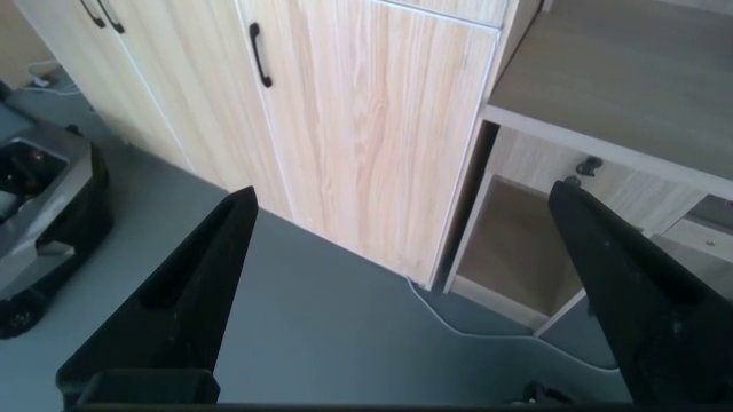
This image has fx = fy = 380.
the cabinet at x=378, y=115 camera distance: 684 mm
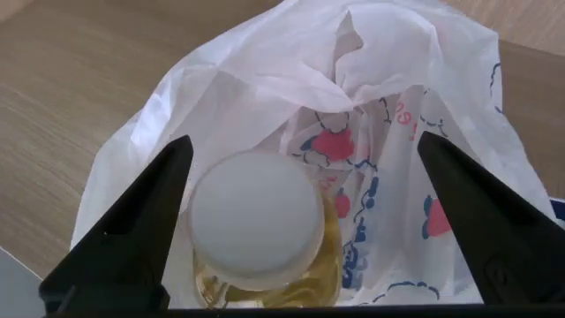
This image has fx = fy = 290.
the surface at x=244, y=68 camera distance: 244 mm
